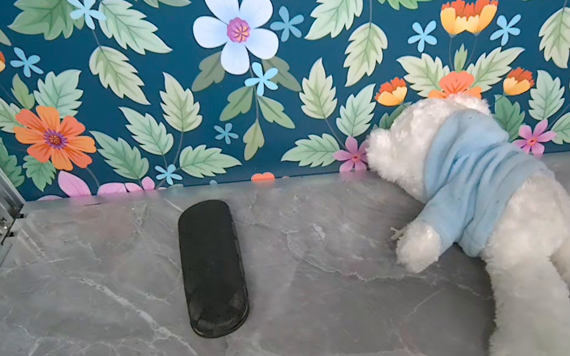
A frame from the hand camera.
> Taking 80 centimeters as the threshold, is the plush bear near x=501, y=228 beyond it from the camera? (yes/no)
no
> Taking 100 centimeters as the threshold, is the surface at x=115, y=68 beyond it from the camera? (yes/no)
no
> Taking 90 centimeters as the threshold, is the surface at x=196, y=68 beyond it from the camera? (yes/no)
no
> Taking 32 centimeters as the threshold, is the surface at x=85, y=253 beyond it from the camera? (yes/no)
yes
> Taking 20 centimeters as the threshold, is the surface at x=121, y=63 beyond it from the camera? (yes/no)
yes
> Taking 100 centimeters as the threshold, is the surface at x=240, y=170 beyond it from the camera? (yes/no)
no
